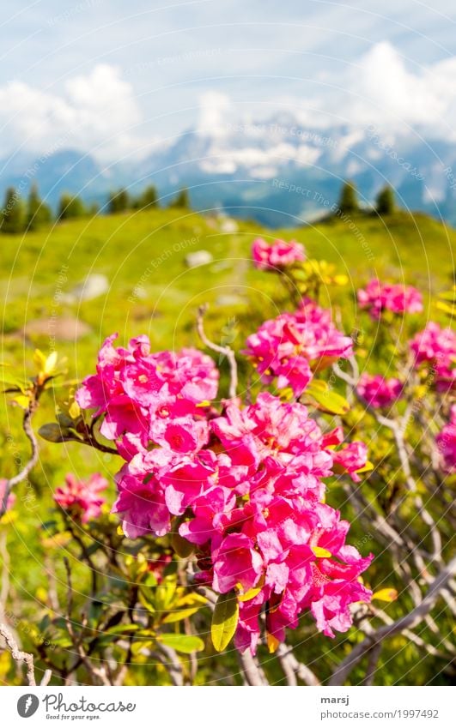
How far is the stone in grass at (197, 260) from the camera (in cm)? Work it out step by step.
Edges: (185, 262), (212, 255)
Actual size ≈ 15.9 cm
Size in pixels = √((212 - 185)² + (262 - 255)²) = 28 px
Focal length ≈ 1130 px
Distance from the camera = focal length × actual size / size in pixels = 1130 × 15.9 / 28 = 641.7 cm
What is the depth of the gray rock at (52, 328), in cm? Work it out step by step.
Edges: (23, 328), (89, 328)
Actual size ≈ 23.8 cm
Size in pixels = 89 - 23 = 66 px
Distance from the camera = focal length × actual size / size in pixels = 1130 × 23.8 / 66 = 407.5 cm
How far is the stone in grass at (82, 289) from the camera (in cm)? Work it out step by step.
Edges: (59, 299), (108, 280)
Actual size ≈ 32.4 cm
Size in pixels = √((108 - 59)² + (299 - 280)²) = 53 px
Distance from the camera = focal length × actual size / size in pixels = 1130 × 32.4 / 53 = 690.8 cm
